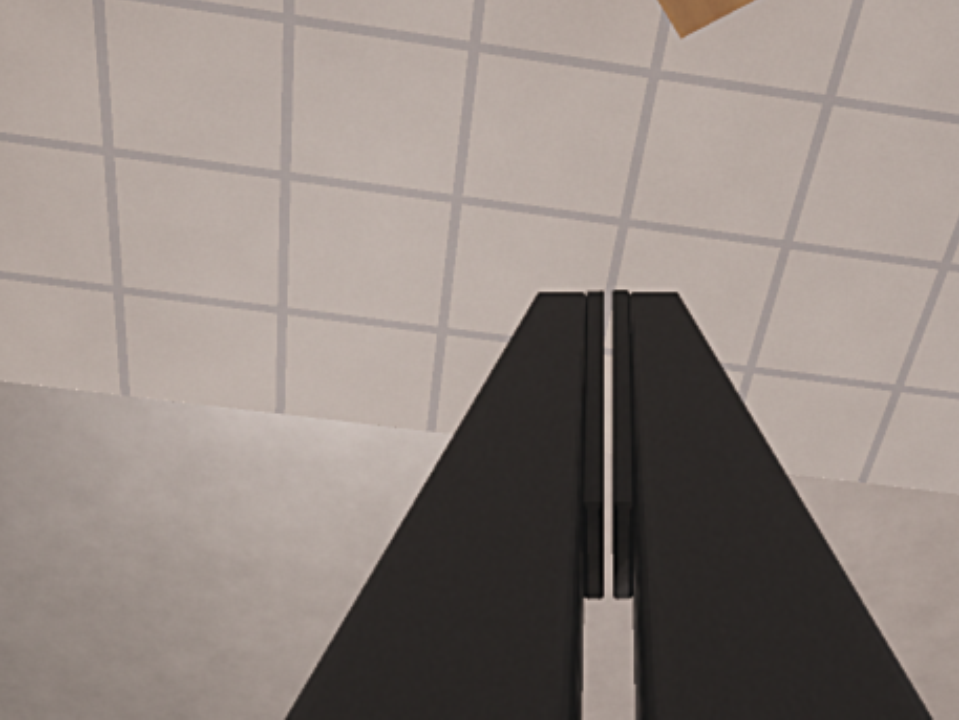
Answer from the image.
How far past the fingertips, in the pointing direction, is the surface at 17,7? Tell me briefly.
Around 6.2 inches to go.
Say whether the arm needs to shift left or right to align with the surface at 17,7. Answer in a sentence.
Pretty sure it's left.
